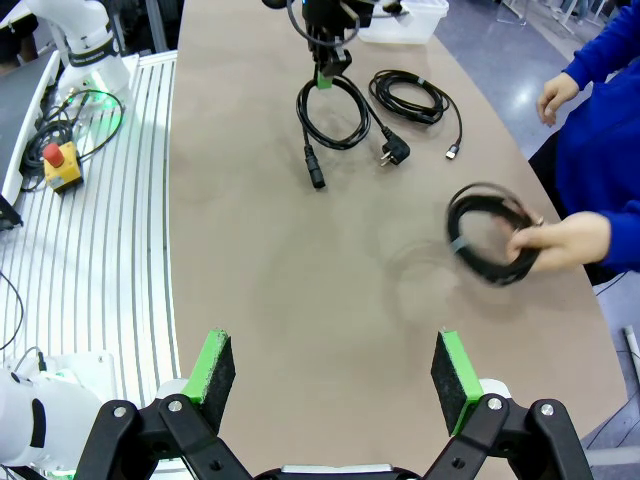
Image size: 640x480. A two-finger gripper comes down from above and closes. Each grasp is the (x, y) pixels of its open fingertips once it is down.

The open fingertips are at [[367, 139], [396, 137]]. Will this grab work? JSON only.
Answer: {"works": true}

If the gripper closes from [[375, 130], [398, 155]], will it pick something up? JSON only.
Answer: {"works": false, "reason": "finger_hits_object"}

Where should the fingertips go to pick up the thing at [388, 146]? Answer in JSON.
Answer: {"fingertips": [[376, 127], [402, 168]]}

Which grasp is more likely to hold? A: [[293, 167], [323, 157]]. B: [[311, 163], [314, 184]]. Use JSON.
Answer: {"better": "A", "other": "too_narrow"}

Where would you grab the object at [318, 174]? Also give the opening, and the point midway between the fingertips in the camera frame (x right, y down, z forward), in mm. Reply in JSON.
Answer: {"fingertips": [[297, 149], [321, 194]], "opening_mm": 87, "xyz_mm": [-18, -109, 494]}

